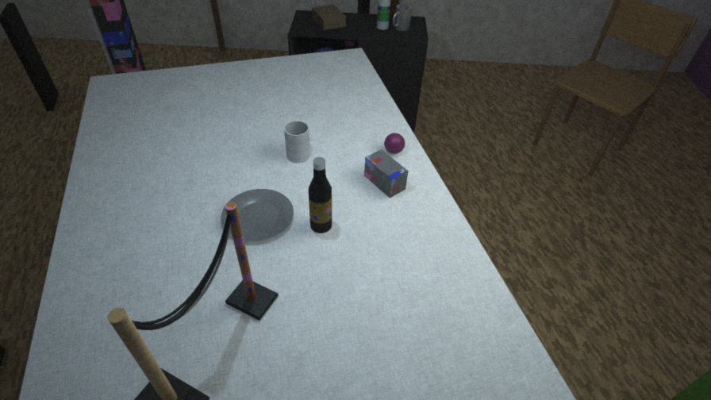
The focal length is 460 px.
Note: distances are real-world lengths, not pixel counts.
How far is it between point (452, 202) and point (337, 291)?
1.486 ft

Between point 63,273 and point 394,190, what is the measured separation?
883mm

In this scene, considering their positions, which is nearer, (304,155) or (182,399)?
(182,399)

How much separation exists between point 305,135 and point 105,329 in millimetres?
730

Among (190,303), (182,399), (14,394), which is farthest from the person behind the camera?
(14,394)

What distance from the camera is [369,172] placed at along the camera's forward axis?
1377 mm

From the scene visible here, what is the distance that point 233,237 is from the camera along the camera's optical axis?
91.4 cm

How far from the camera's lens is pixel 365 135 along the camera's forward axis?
1.56 metres

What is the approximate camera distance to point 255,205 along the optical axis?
1.30 m

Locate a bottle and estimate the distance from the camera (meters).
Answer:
(320, 198), 1.149 meters

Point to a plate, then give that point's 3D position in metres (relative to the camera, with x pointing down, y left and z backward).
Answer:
(261,213), at (0.039, 0.262, -1.281)

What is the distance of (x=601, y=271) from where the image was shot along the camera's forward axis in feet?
7.35

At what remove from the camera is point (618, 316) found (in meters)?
2.07

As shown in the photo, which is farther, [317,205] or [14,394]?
[14,394]

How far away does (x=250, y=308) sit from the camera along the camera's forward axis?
1057 millimetres

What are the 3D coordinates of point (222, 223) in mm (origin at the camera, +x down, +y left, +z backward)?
(63, 358, -1236)

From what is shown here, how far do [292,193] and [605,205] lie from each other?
199.5 centimetres

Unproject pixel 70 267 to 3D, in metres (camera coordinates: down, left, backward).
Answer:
(0.168, 0.707, -1.137)

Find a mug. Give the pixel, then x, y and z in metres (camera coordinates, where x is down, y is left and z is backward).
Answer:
(297,143), at (-0.172, 0.176, -1.388)

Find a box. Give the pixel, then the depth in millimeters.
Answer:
(386, 173), 1309 millimeters

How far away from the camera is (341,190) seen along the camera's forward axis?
4.469ft
